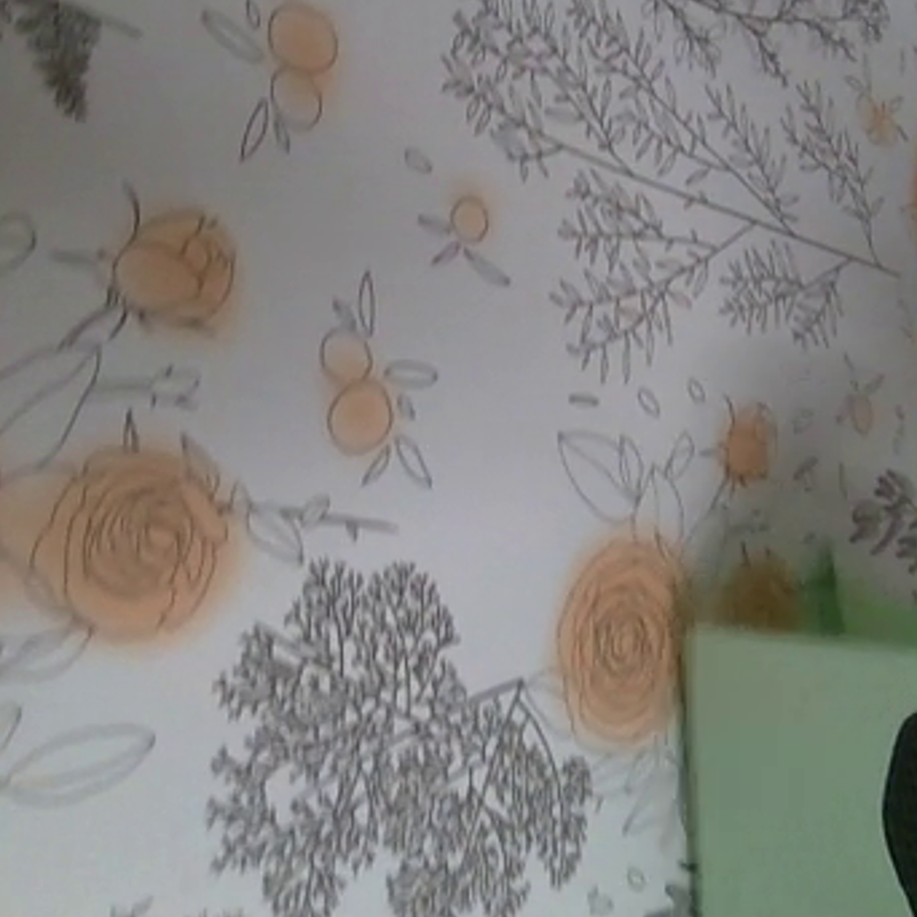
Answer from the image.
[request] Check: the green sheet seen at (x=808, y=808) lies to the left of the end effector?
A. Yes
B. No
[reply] B
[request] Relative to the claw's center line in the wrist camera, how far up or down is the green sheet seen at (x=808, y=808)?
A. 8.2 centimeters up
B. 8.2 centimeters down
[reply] B
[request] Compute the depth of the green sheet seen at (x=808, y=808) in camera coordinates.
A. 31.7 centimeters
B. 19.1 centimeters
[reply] B
